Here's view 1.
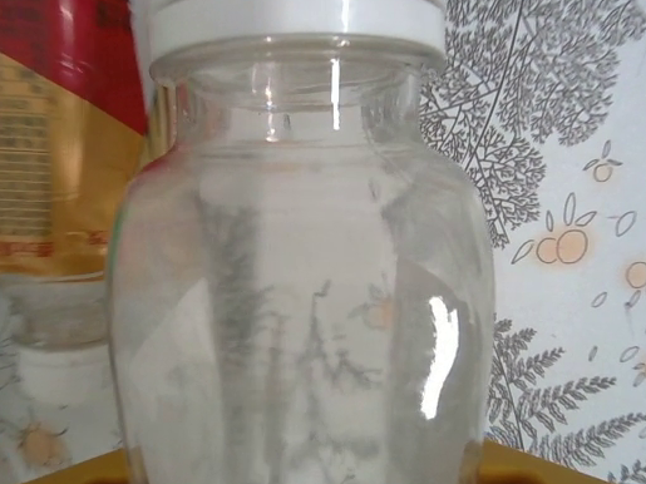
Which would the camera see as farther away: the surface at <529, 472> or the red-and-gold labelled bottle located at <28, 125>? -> the red-and-gold labelled bottle located at <28, 125>
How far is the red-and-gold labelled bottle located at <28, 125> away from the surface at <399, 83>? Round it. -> 7 cm
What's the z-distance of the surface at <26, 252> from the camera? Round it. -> 10 cm
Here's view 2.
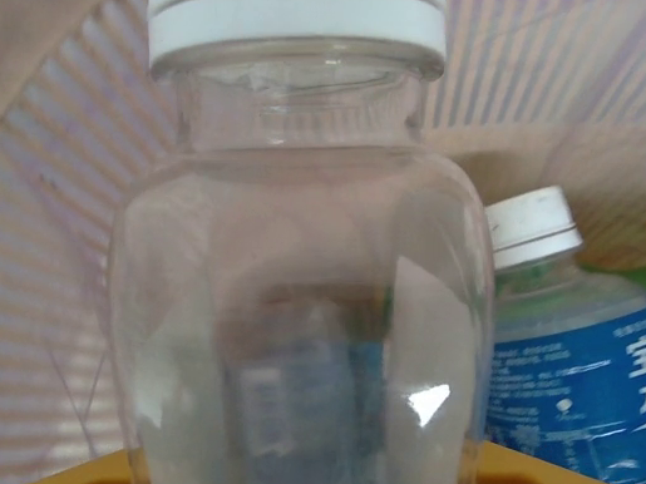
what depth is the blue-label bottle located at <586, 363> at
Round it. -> 15 cm
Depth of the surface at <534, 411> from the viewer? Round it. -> 15 cm
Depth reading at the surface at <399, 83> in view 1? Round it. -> 7 cm
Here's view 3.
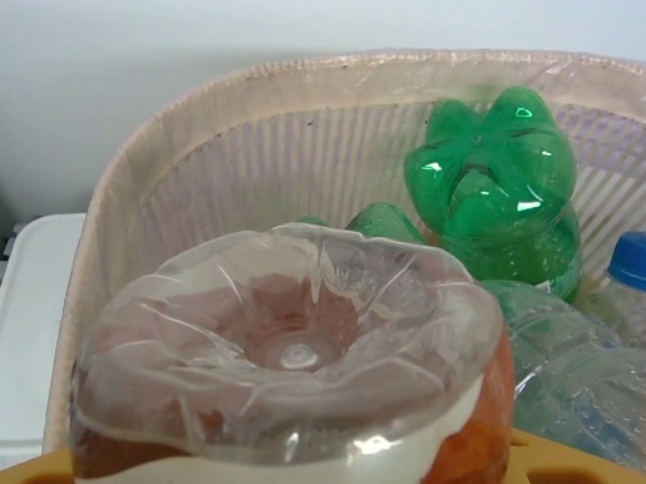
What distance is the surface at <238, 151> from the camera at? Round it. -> 20 cm
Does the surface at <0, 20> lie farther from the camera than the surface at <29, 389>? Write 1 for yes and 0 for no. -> 1
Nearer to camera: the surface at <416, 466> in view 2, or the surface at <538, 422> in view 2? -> the surface at <416, 466> in view 2
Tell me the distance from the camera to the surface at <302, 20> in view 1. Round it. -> 6 cm
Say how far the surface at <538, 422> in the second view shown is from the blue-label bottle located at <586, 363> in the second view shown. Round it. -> 2 cm
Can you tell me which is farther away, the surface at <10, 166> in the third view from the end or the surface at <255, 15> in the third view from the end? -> the surface at <10, 166> in the third view from the end
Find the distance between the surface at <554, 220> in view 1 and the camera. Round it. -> 16 cm
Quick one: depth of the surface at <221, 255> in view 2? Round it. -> 6 cm
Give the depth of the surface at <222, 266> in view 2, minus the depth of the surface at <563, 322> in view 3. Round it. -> -10 cm
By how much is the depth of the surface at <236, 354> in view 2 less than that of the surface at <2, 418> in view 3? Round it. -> 23 cm
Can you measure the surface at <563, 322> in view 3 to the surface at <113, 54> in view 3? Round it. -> 37 cm
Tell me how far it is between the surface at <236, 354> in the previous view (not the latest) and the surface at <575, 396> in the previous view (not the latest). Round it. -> 12 cm
